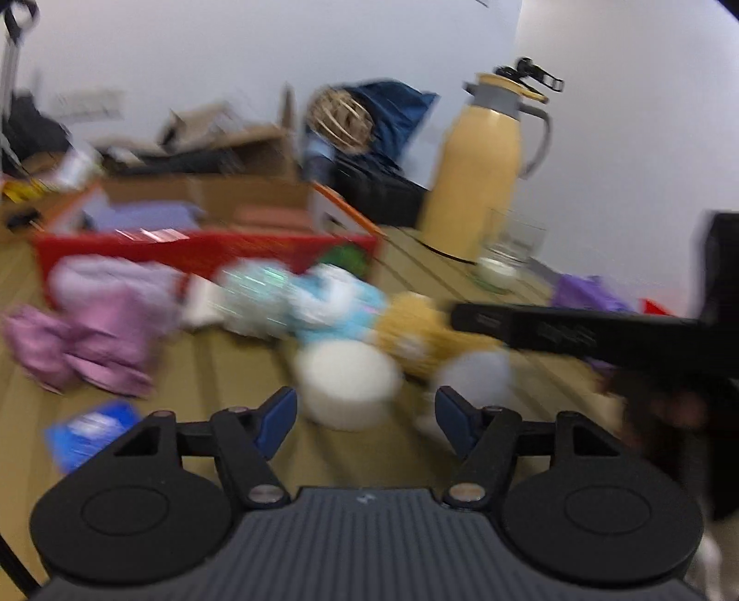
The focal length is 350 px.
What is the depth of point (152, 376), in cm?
19.8
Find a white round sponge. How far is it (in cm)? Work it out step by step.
Position in the image: (347, 380)
Edges: (299, 385), (400, 385)
Apparent span = 400 - 299 = 101 px
Real span: about 6.2 cm
Distance = focal length * real span / apparent span = 350 * 6.2 / 101 = 21.5 cm
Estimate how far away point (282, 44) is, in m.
0.782
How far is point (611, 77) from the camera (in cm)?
99.9
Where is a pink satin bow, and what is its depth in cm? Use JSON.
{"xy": [101, 343], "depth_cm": 16.0}
